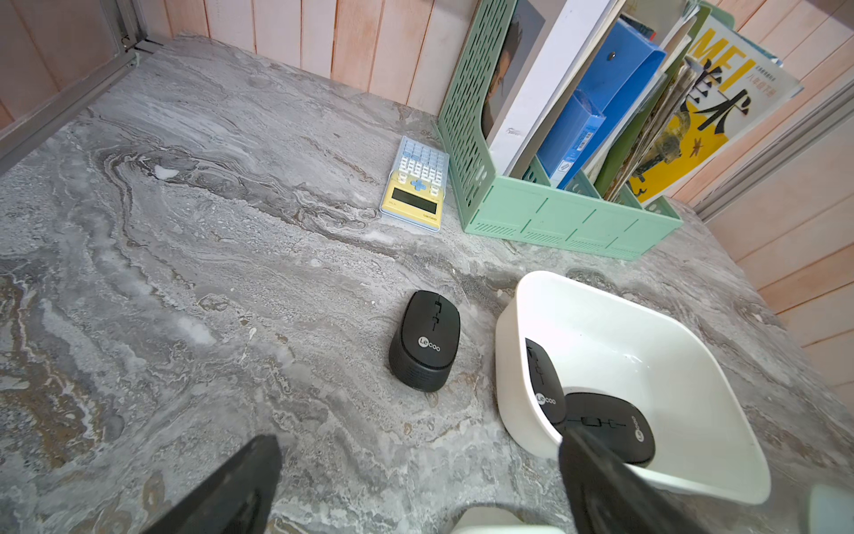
<question>The gripper tips — how far from the black mouse at (547, 388), in inches?</question>
<answer>8.2 in.</answer>
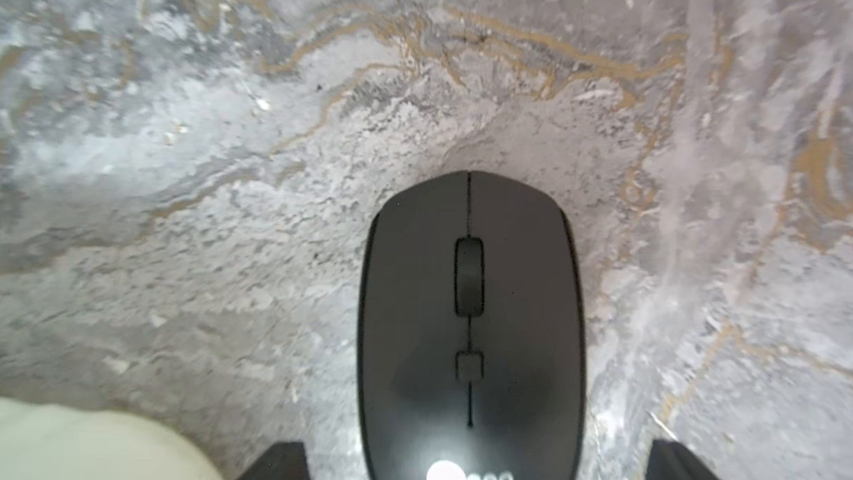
<question>The gripper tips — how far from the mouse, in inches?</question>
<answer>1.0 in.</answer>
